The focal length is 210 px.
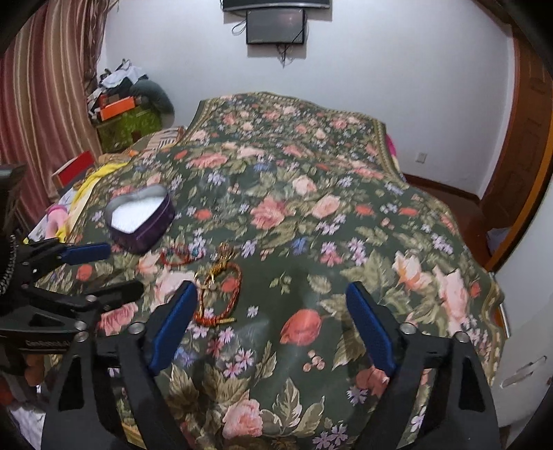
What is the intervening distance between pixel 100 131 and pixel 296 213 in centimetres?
189.5

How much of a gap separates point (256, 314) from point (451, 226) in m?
0.263

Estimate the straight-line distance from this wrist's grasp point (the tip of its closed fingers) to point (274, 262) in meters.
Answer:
0.053

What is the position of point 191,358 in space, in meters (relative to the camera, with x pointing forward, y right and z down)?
(0.127, -0.057, 0.093)

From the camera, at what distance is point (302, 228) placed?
212mm

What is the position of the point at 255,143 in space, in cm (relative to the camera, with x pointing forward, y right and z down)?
(46.7, -3.2, -19.7)

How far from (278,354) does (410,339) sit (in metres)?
0.079

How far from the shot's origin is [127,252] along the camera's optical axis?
8.68 inches

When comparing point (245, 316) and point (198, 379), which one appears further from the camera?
point (245, 316)

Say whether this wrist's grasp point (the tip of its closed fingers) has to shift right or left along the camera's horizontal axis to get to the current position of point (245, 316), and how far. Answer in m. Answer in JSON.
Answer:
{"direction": "left", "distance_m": 0.020}

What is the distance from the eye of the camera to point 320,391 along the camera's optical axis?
95 millimetres

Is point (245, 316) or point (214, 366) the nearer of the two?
point (214, 366)

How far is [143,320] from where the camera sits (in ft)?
0.515

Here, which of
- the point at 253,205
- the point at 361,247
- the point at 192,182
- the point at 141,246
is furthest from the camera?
the point at 192,182

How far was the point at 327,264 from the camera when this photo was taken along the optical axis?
152 millimetres

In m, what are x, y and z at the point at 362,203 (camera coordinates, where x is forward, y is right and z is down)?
(0.212, 0.098, -0.027)

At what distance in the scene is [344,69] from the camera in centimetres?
109.4

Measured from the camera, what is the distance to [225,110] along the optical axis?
68.9cm

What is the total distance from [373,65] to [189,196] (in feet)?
5.017

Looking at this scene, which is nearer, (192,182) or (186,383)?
(186,383)

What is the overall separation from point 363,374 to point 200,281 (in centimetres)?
16.4

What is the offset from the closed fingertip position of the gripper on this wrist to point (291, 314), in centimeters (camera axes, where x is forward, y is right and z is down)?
(0.5, 1.4, 2.1)

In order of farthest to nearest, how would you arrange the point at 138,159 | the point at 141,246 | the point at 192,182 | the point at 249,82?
the point at 249,82
the point at 138,159
the point at 192,182
the point at 141,246

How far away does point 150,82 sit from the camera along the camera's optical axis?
1.194 m

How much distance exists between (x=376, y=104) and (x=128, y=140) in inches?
72.96

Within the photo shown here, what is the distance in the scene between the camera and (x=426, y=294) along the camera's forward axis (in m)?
0.121

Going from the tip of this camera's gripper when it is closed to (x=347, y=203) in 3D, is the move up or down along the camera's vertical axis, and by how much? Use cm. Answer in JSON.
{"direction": "up", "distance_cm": 6.3}
